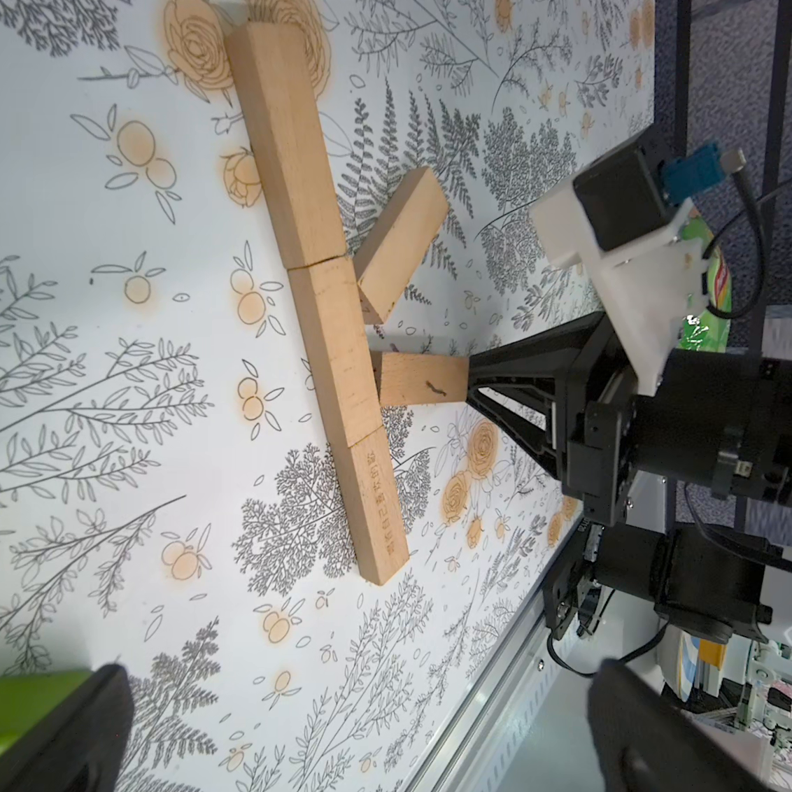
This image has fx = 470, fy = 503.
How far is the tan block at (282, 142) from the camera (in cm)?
17.6
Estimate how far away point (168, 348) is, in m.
0.163
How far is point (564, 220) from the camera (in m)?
0.196
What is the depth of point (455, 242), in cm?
27.3
